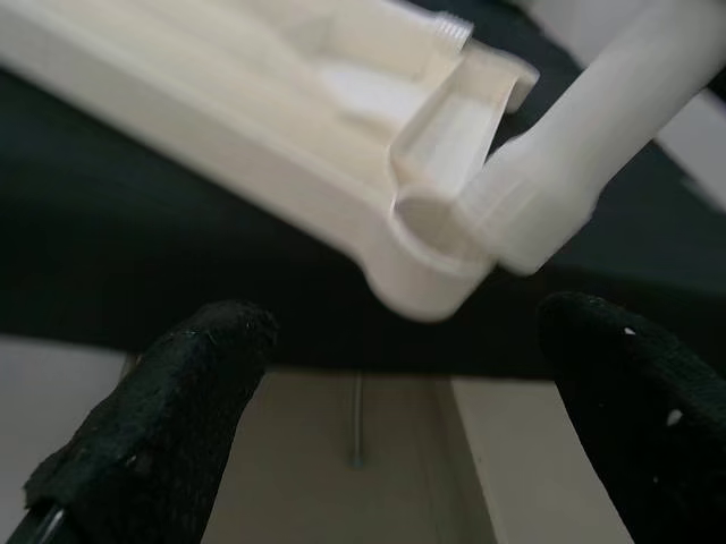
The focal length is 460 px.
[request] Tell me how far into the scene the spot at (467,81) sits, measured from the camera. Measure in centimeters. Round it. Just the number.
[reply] 44
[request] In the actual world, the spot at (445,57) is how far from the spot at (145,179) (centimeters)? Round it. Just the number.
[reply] 32
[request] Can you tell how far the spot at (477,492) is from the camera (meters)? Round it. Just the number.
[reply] 0.83
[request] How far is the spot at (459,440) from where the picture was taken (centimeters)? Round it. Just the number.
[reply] 89
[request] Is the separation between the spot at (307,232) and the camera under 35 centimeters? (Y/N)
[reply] Y.
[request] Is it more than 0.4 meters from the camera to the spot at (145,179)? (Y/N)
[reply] N.
